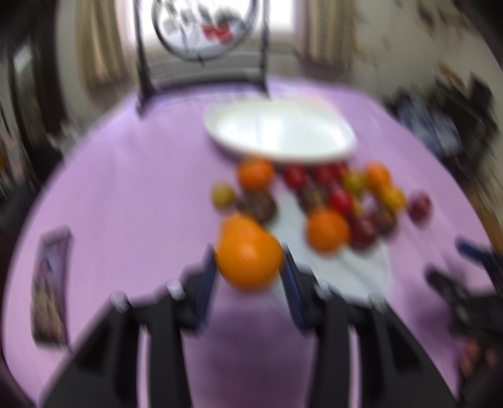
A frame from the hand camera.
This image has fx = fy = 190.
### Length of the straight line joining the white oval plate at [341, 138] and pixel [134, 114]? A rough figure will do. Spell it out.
fifty-one centimetres

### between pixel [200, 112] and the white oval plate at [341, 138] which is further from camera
pixel [200, 112]

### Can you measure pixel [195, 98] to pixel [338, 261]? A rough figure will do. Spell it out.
fifty centimetres

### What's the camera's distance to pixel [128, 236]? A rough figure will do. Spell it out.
eighteen centimetres

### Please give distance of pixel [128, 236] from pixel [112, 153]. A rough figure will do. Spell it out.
twenty centimetres

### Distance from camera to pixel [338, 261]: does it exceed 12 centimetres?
yep

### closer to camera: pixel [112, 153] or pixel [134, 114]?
pixel [112, 153]

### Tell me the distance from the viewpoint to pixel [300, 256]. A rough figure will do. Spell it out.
eighteen centimetres

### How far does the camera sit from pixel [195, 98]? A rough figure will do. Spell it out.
forty-five centimetres

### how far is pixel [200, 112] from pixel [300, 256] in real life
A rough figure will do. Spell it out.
thirty-six centimetres

